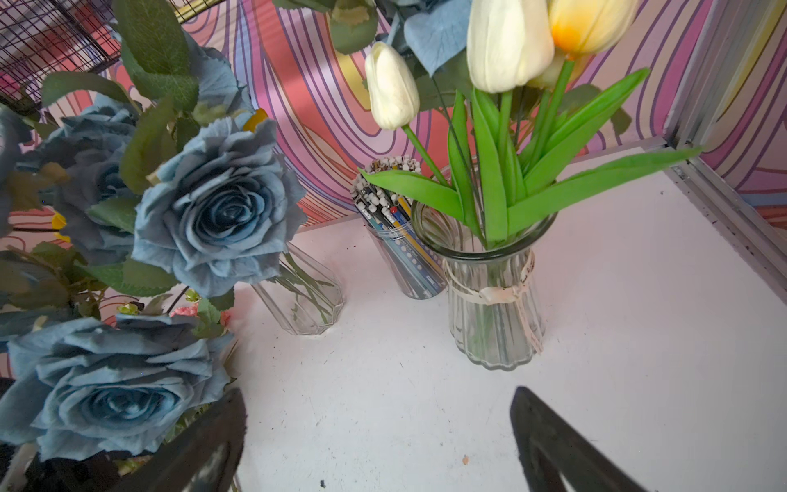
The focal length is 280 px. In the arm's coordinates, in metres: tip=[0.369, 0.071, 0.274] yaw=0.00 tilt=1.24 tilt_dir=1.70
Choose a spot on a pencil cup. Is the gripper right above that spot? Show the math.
Pencil cup: pixel (405, 255)
Where the gripper would land: (470, 482)
Offset right in the image ≈ -0.027 m
Offset up in the image ≈ 0.202 m
Image right, in the arm's axes = (cos(yaw), sin(yaw)) = (cos(0.00), sin(0.00)) = (1.000, 0.000)
Image up, in the arm's axes = (-sin(yaw), cos(yaw)) = (0.000, 1.000)
Move = offset right * image right + offset up * image up = -0.027 * (1.000, 0.000) + 0.202 * (0.000, 1.000) = (-0.027, 0.202) m
Target = tip + move = (0.369, 0.071) + (-0.027, 0.202) = (0.342, 0.273) m
Distance to move = sqrt((-0.027)^2 + 0.202^2) = 0.204 m
Lined up (within 0.02 m)? 0.204 >= 0.02, so no
